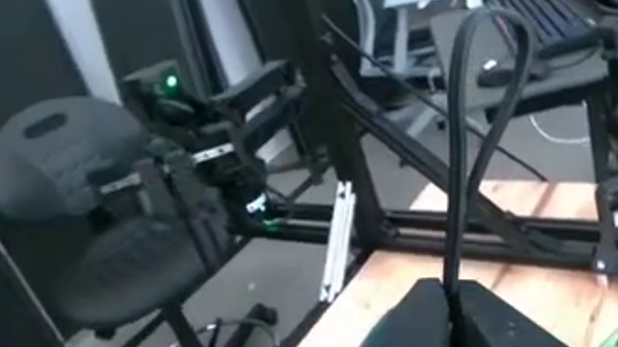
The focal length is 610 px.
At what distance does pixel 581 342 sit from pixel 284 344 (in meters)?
0.342

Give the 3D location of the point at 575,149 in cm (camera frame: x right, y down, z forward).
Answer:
(120.5, -11.2, 260.4)

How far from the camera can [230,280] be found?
265.6 cm

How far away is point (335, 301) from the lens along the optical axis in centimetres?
76.9

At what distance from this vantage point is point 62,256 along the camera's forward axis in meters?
2.325

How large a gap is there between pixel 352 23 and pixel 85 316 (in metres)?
2.157

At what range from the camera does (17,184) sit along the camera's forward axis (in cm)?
169.0

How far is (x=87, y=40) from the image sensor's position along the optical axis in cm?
269.6

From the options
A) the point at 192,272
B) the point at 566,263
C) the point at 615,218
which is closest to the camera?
the point at 615,218

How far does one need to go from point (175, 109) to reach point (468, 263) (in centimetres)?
46.3

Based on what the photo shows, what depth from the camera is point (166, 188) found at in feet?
2.944

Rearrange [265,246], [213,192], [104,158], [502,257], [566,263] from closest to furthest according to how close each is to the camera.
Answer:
[566,263] → [502,257] → [213,192] → [104,158] → [265,246]

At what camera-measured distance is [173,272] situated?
1.651 meters

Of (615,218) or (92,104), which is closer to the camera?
(615,218)

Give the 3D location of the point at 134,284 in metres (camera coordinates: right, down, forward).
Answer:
(-0.449, 0.292, 1.655)

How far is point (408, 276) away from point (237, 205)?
1.143 ft

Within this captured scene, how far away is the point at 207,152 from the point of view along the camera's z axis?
0.925 metres

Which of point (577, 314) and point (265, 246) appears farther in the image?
point (265, 246)

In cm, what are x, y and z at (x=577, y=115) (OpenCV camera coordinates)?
(134.9, -29.5, 289.9)

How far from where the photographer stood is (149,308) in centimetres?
156.7

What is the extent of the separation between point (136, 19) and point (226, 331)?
5.036 ft

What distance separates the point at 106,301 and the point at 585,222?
126.8cm

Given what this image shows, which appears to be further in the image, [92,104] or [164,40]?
[164,40]
